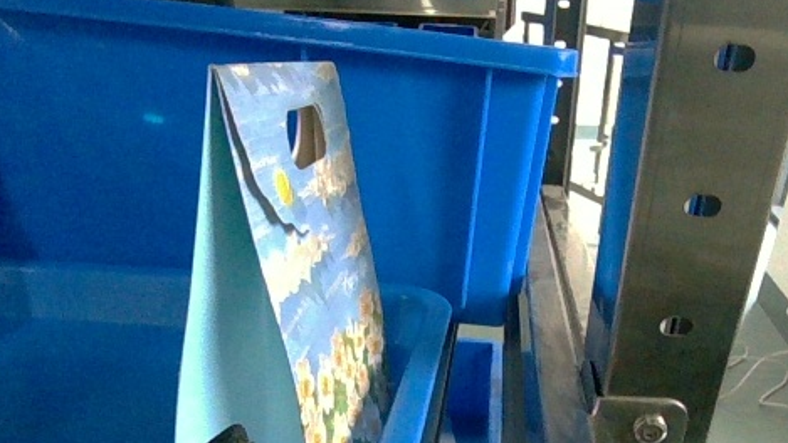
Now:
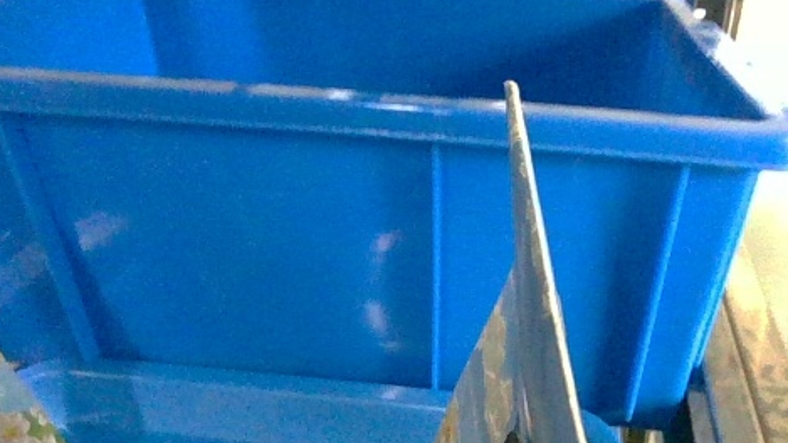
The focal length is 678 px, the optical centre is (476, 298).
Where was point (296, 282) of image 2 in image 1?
[183, 173]
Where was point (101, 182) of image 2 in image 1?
[19, 76]
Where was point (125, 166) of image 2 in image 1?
[42, 63]
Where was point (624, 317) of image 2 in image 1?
[452, 204]
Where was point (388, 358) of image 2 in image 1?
hidden
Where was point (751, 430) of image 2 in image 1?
[560, 306]
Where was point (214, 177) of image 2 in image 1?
[119, 73]
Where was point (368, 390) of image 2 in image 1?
hidden
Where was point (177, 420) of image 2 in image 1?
[62, 308]
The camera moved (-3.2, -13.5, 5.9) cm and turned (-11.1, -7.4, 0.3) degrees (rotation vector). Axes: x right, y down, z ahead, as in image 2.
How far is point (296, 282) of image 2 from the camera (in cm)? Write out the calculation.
Same point in image 1: (183, 173)
Lens distortion: small
With the camera's turn undone = (183, 173) rotated by (11.1, 7.4, -0.3) degrees = (268, 41)
Parallax in y = 41 - 282 = -241 px
Pixels from centre = 41 - 298 = -257 px
Depth = (focal length · move down - pixels from centre · move ahead) / parallax = (678 · (-13.5) - (-257) · 5.9) / (-241) = (-9153 - (-1516.3)) / (-241) = -7636.7 / (-241) = 31.7 cm
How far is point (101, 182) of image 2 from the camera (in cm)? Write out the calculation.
Same point in image 1: (19, 76)
Lens distortion: small
With the camera's turn undone = (19, 76) rotated by (11.1, 7.4, -0.3) degrees = (104, -55)
Parallax in y = -55 - 182 = -237 px
Pixels from centre = -55 - 298 = -353 px
Depth = (focal length · move down - pixels from centre · move ahead) / parallax = (678 · (-13.5) - (-353) · 5.9) / (-237) = (-9153 - (-2082.7)) / (-237) = -7070.3 / (-237) = 29.8 cm
